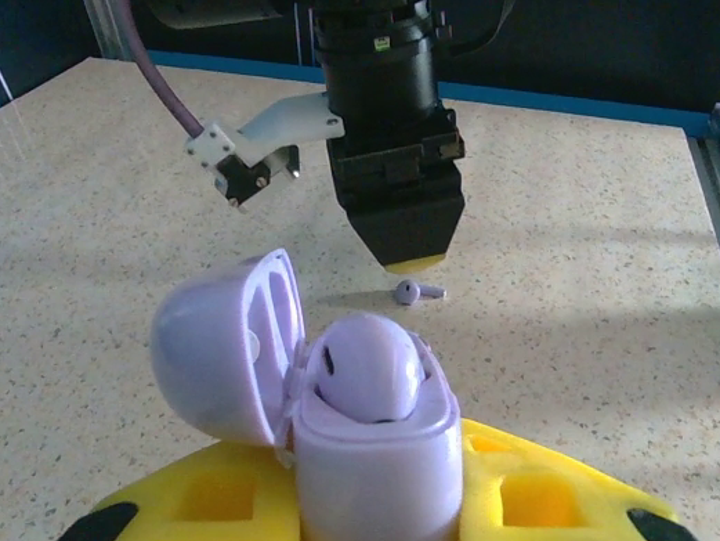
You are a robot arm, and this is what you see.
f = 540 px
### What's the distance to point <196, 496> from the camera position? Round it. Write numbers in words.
seven centimetres

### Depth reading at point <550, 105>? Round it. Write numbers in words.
fifty-eight centimetres

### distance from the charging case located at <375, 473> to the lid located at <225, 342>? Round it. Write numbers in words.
two centimetres

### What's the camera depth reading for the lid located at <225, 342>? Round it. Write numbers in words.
six centimetres

